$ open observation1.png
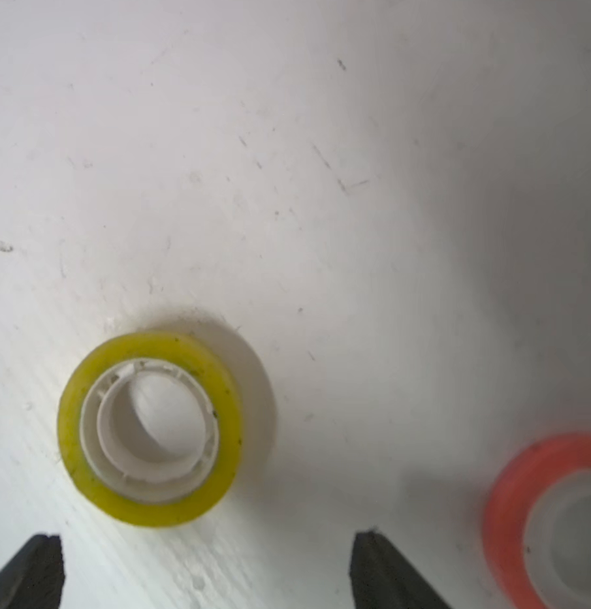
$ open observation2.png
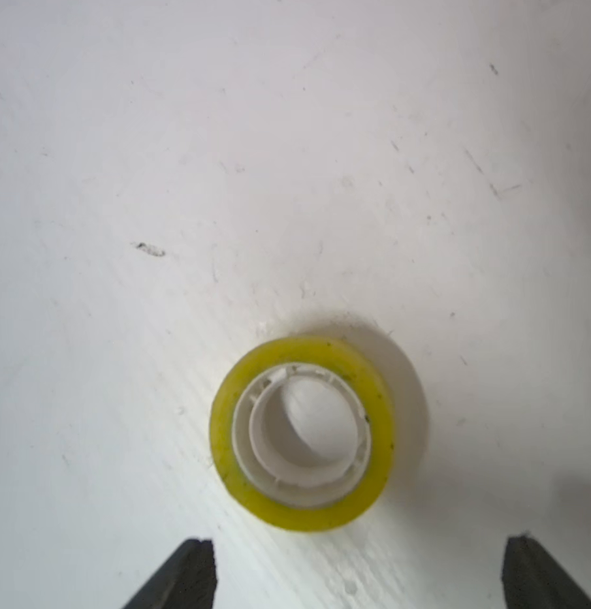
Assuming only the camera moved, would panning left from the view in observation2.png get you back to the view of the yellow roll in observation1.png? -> no
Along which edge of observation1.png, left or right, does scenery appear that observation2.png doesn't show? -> right
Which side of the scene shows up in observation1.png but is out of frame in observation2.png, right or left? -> right
